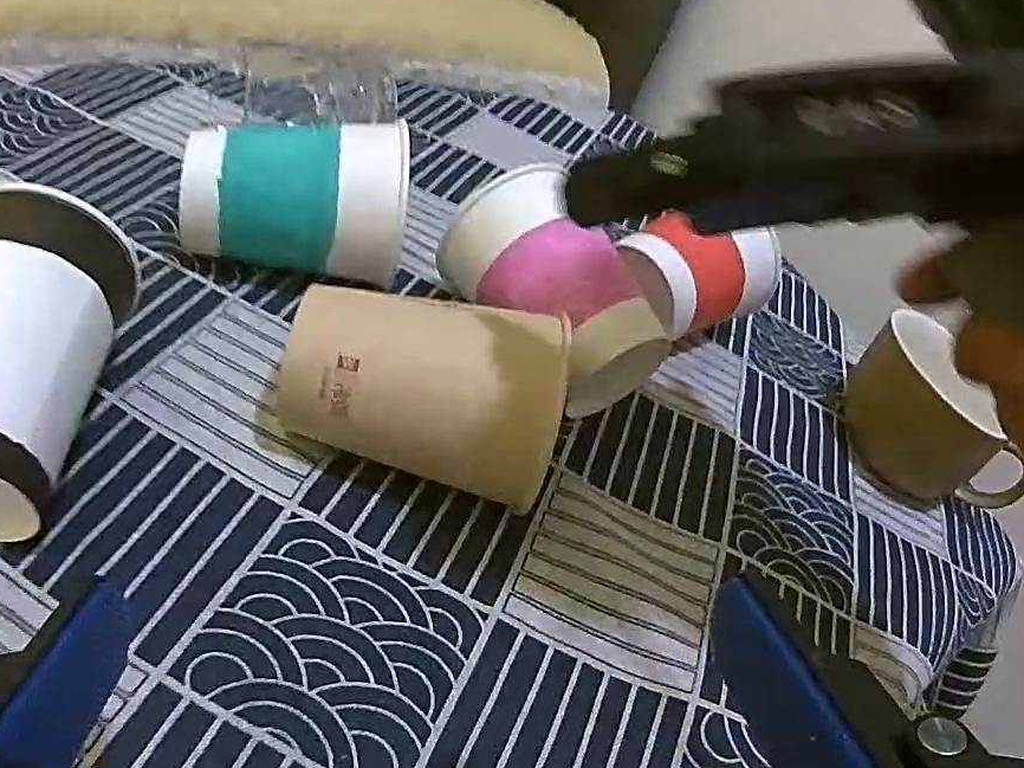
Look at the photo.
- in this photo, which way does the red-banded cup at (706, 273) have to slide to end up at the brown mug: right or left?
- right
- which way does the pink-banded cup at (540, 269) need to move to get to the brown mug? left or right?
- right
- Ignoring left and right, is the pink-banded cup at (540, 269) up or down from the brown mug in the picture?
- up
